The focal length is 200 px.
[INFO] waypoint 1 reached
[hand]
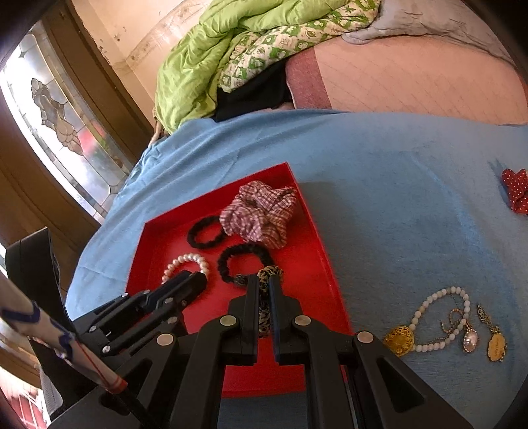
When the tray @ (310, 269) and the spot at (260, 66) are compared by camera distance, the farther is the spot at (260, 66).
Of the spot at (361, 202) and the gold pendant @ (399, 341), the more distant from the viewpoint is the spot at (361, 202).
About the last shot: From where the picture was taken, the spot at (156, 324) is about 109 mm away.
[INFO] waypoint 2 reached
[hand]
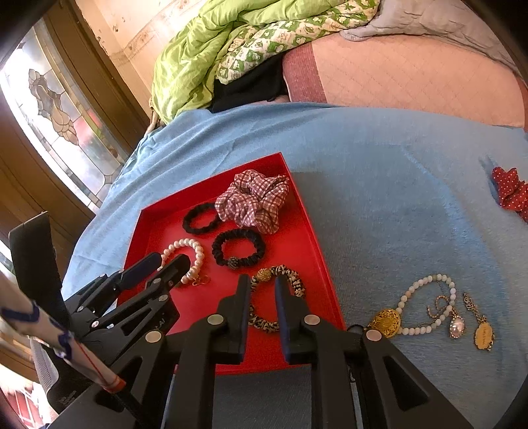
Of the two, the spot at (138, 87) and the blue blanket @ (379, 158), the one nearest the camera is the blue blanket @ (379, 158).
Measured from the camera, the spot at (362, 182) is 220 mm away.
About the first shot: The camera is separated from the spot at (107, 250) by 359 mm.
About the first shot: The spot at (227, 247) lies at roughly 222 mm from the camera.
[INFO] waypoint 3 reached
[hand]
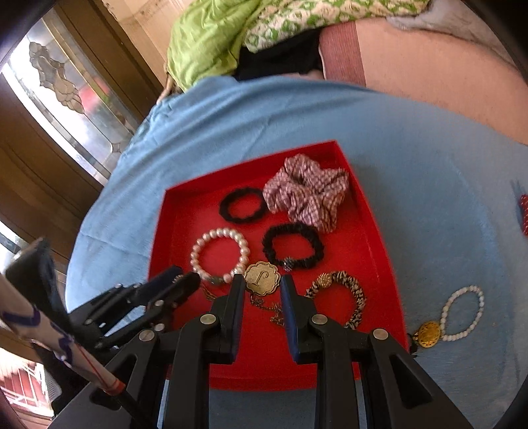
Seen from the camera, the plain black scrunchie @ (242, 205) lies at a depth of 246 mm.
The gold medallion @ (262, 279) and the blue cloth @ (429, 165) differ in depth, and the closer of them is the gold medallion.
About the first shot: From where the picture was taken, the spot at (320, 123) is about 359 mm away.
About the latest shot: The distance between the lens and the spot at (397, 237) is 171 mm.
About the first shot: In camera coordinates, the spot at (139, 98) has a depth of 813 mm.
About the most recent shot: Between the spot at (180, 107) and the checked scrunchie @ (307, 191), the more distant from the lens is the spot at (180, 107).
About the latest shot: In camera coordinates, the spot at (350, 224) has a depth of 192 mm.
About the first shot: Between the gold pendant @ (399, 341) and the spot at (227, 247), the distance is 193 mm.
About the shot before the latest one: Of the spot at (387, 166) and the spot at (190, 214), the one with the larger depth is the spot at (190, 214).
